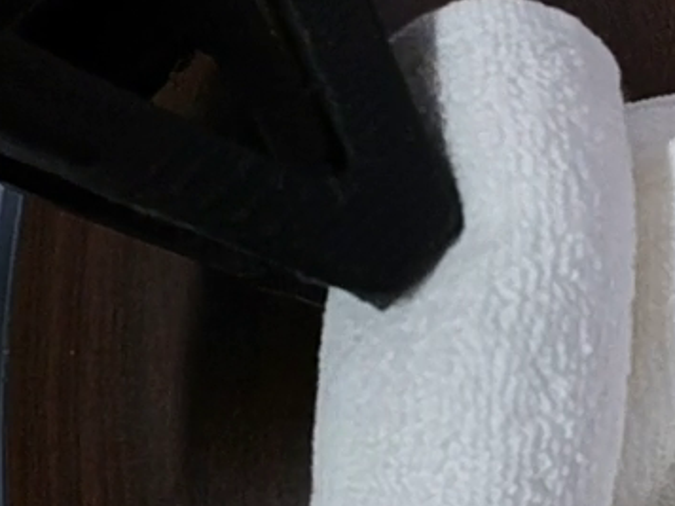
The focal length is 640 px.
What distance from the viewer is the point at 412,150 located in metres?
0.073

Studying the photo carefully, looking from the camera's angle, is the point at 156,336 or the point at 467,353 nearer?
the point at 467,353

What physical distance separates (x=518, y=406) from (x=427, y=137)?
0.032 metres

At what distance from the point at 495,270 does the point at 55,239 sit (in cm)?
16.3

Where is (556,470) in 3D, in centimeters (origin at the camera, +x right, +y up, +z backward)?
(2.3, -2.3, -6.2)

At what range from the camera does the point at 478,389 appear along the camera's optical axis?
64 millimetres

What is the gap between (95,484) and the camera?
157 mm

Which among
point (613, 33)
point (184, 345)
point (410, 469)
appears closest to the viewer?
point (410, 469)

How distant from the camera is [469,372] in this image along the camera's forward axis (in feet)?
0.215

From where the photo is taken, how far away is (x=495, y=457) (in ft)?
0.203

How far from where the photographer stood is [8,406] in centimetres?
18.8

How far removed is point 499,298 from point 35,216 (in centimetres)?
18.2

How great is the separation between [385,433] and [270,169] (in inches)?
1.22

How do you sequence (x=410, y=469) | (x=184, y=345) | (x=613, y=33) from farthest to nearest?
(x=184, y=345) > (x=613, y=33) > (x=410, y=469)

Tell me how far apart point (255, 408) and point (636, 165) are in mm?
90

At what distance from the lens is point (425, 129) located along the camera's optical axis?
0.073 meters

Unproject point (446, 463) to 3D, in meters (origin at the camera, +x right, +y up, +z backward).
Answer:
(0.011, -0.022, -0.063)

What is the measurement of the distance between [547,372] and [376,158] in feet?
0.098

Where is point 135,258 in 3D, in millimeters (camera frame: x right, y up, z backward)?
(-54, -1, -166)

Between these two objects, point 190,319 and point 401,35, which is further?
point 190,319

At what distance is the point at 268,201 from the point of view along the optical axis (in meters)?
0.068

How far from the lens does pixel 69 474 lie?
164 millimetres

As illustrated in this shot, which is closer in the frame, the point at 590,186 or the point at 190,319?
the point at 590,186
